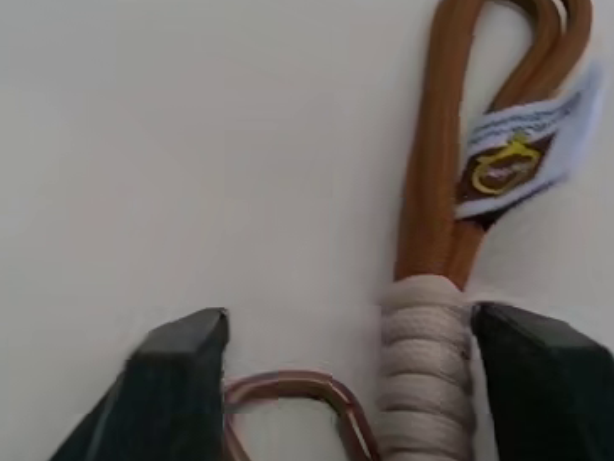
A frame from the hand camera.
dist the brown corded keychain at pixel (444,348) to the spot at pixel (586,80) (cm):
5.3
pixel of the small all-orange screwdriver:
small all-orange screwdriver not visible
